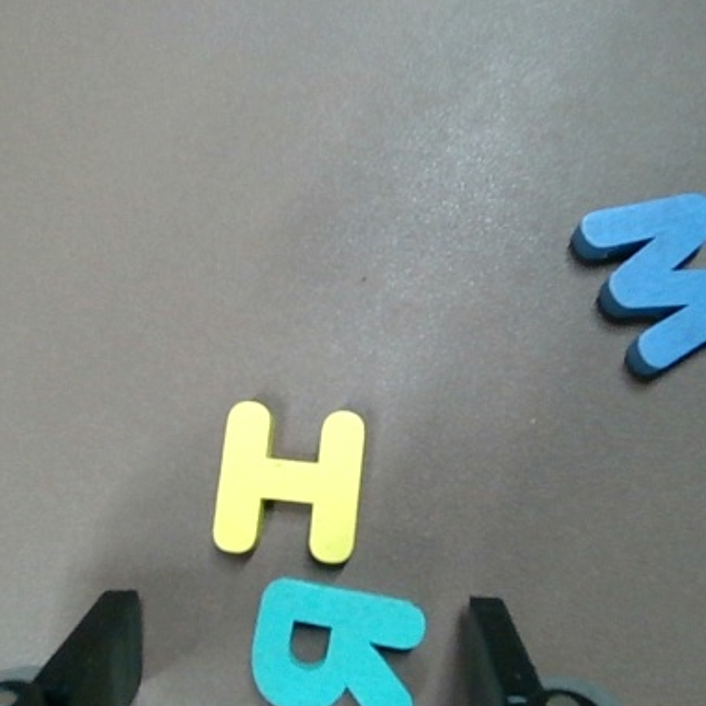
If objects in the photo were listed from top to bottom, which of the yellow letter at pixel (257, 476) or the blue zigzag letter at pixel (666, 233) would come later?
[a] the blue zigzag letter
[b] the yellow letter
[b] the yellow letter
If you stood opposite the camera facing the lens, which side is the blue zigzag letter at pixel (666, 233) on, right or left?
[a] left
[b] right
[a] left
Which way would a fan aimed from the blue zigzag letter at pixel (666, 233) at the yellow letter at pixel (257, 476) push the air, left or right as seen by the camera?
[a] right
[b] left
[b] left
